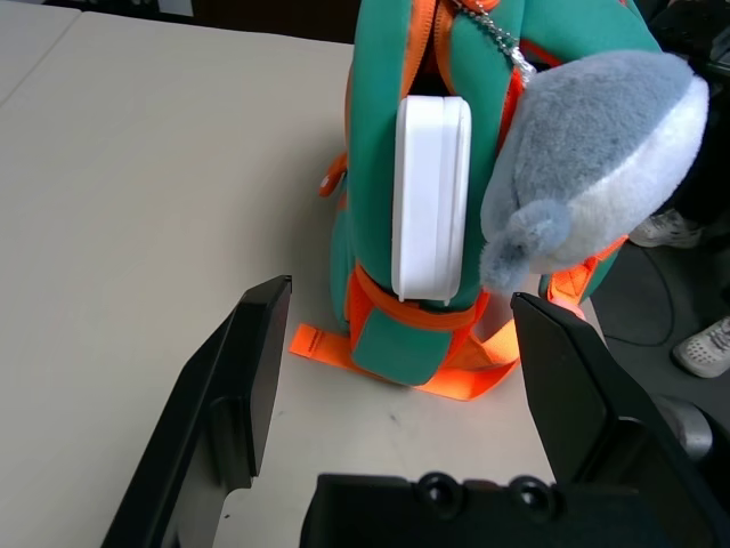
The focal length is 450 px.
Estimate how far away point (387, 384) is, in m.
0.333
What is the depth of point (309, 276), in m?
0.378
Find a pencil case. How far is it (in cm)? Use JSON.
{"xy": [430, 196], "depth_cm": 18.3}
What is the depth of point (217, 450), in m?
0.082
